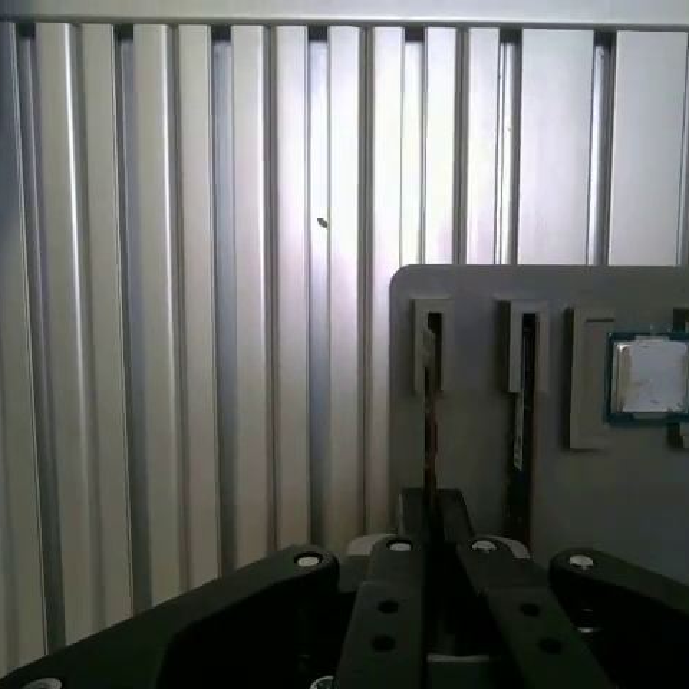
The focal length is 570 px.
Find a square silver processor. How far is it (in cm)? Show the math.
Location: (652, 366)
Opposite edges: (649, 414), (653, 337)
Apparent span = sqrt((653 - 649)**2 + (414 - 337)**2) = 77 px
Physical span ~ 3.1 cm
Distance = focal length * physical span / apparent span = 570 * 3.1 / 77 = 22.9 cm
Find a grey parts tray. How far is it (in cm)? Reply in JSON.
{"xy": [652, 491], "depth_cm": 24.1}
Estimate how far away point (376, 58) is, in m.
0.232
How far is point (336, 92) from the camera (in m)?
0.233
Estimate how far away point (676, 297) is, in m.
0.233
